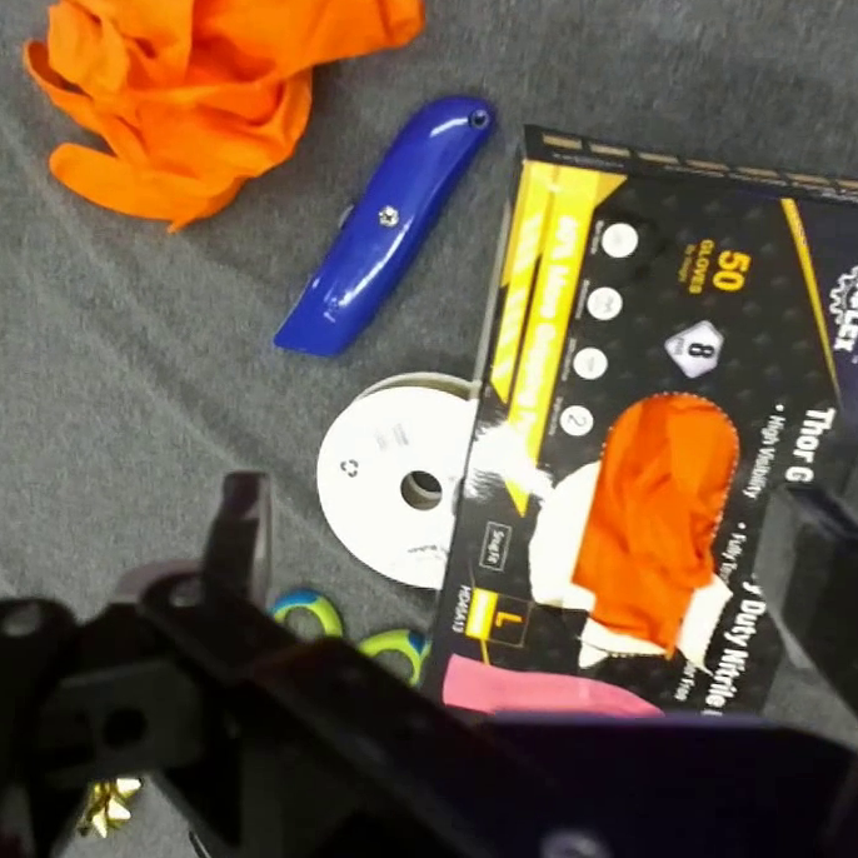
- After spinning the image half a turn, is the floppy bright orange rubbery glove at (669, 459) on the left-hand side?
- yes
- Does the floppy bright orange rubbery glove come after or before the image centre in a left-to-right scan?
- after
